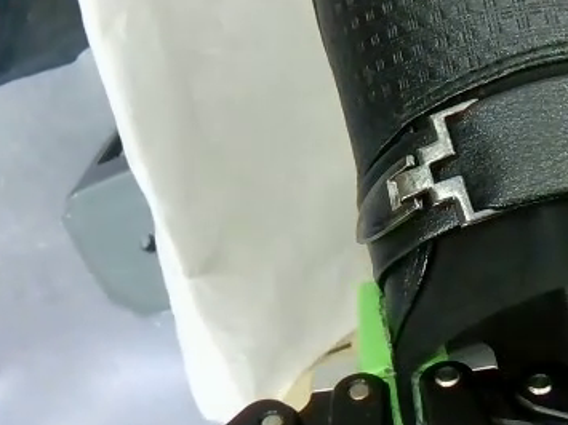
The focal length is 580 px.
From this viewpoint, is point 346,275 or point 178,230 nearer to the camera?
point 178,230

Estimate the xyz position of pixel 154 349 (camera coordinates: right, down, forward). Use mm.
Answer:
(-368, 391, 1598)

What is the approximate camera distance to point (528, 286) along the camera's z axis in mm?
103

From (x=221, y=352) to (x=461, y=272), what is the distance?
0.546ft

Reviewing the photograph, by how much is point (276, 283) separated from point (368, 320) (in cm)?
14.4

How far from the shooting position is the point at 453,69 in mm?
109

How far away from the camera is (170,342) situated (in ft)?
5.17

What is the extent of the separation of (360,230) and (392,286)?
0.02 m

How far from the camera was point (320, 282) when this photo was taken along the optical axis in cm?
29.6

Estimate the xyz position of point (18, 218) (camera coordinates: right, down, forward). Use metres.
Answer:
(-0.714, 0.023, 1.455)

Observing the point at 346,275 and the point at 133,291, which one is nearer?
the point at 346,275

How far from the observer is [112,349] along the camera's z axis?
5.308 feet

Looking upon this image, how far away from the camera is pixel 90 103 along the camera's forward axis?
1.29 m

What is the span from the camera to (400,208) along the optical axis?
0.385ft

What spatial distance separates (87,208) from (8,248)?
727 mm

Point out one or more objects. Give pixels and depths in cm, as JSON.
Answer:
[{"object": "metal buckle", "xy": [426, 179], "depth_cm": 11.2}, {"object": "black shoe", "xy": [495, 2], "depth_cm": 10.4}]

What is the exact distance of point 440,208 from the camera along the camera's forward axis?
110mm

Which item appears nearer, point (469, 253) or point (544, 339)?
point (469, 253)
